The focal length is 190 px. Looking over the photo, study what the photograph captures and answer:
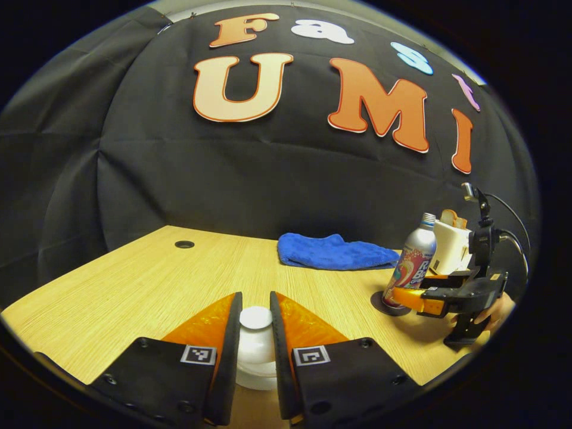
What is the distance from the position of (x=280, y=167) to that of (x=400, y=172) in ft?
1.21

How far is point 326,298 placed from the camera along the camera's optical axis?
31.7 centimetres

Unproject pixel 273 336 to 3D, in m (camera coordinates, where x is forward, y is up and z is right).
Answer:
(0.093, -0.083, -0.004)

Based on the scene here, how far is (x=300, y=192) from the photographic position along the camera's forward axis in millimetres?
542

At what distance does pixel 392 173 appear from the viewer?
501 millimetres

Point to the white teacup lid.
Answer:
[255,345]

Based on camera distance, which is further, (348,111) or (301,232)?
(301,232)

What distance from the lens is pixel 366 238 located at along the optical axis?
0.59 m

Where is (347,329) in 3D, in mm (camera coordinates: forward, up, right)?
(228, -193, 101)

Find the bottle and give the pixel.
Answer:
(414, 261)

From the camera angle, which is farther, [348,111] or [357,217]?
[357,217]

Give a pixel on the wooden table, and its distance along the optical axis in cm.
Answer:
(138,286), 23.2 cm

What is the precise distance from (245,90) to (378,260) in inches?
25.27

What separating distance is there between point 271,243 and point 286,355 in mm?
512

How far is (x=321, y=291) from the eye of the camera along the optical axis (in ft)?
1.12

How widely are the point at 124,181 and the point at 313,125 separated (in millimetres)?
617

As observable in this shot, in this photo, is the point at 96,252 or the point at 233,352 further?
the point at 96,252

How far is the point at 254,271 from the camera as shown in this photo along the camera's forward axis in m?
0.40

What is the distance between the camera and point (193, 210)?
0.55 metres

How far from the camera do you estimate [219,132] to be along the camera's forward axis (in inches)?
18.56
